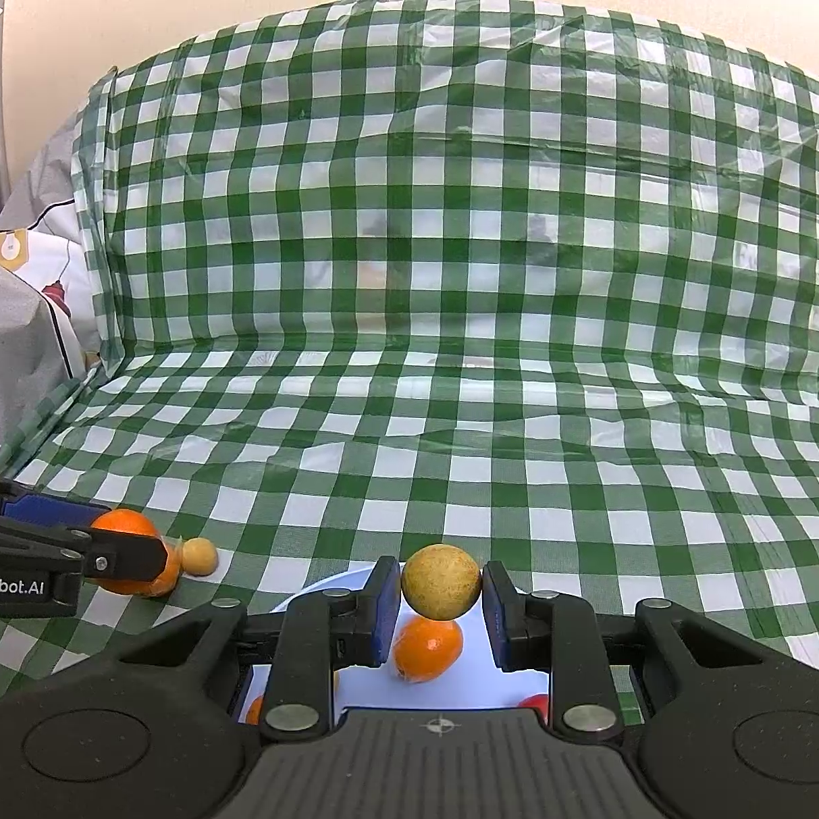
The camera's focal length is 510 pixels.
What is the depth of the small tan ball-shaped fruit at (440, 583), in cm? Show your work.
Physical size ≈ 2.2 cm
Endpoints: (440, 543), (440, 620)
Size in the image = 620 - 543 = 77 px
Depth = focal length × physical size / size in the image = 510 × 2.2 / 77 = 14.6 cm
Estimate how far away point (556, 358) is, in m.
0.556
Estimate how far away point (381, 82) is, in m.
0.441
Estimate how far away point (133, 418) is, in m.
0.454
